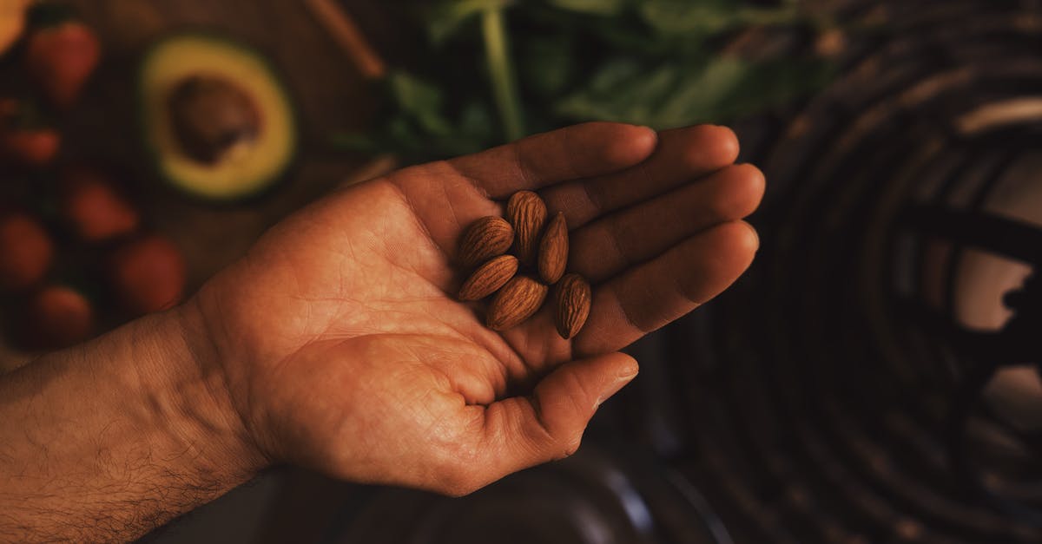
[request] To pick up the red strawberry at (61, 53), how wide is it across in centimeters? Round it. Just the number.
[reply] 3
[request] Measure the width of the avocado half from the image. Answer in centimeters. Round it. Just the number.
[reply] 7
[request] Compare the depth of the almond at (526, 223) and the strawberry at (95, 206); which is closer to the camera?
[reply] almond
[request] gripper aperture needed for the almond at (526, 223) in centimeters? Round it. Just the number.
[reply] 1
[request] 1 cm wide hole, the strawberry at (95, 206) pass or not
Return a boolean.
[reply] False
